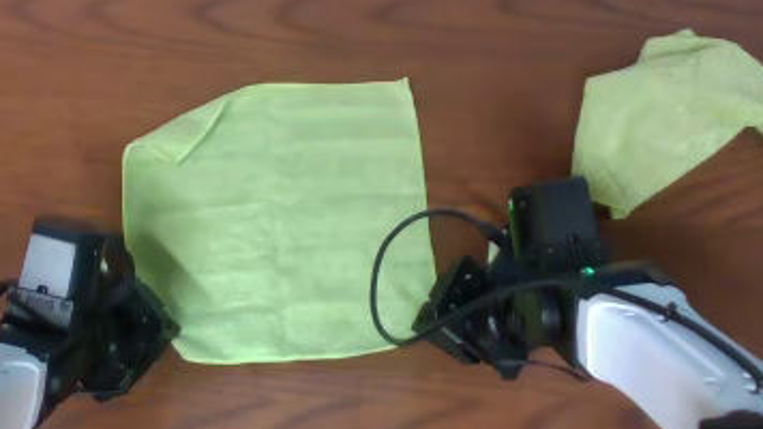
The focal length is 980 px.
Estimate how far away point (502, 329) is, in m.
0.778
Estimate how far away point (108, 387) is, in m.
0.838
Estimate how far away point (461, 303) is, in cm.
81.3
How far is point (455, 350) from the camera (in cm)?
83.3
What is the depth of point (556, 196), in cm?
71.8
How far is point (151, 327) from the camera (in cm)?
81.5
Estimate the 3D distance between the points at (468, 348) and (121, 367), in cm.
29.1
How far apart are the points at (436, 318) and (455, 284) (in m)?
0.034
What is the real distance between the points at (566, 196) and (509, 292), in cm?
9.6
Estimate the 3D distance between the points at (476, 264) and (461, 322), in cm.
5.3
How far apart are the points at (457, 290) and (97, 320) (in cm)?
29.6
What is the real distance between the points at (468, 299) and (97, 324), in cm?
30.6
